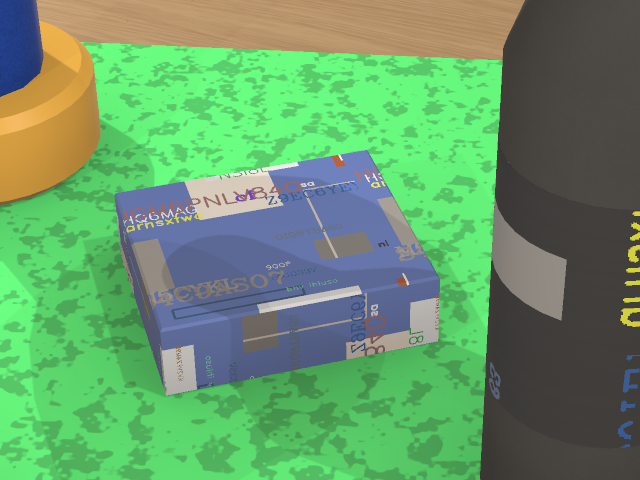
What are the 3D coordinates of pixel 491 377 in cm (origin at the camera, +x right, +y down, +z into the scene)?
(4.6, 3.7, 45.2)

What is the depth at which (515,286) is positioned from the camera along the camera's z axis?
422 millimetres

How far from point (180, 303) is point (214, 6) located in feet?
0.775

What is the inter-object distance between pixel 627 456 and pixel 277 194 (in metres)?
0.165

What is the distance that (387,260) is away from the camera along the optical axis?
0.524 meters

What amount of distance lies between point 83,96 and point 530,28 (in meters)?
0.247

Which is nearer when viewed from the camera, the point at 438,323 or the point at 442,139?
the point at 438,323

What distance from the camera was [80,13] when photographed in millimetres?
710

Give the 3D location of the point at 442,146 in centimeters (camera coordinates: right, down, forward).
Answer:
(4.5, -3.4, 62.3)

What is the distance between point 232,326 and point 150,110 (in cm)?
16.5

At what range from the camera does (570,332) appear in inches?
16.39

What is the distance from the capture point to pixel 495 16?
702 mm

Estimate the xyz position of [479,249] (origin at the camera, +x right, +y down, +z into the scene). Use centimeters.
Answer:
(5.4, 0.3, 57.2)

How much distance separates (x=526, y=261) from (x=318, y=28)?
11.88 inches

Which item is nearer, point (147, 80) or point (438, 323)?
point (438, 323)

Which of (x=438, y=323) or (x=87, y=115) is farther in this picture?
(x=87, y=115)

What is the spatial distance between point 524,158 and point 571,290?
0.115ft

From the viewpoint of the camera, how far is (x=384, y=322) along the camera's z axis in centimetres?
52.1

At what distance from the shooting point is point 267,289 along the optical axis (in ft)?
1.683

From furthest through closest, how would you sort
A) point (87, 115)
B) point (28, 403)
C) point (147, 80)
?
point (147, 80) → point (87, 115) → point (28, 403)

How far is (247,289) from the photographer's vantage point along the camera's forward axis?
513mm

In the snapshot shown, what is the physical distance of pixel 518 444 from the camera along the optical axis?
1.472ft

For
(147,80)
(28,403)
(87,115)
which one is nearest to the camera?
(28,403)
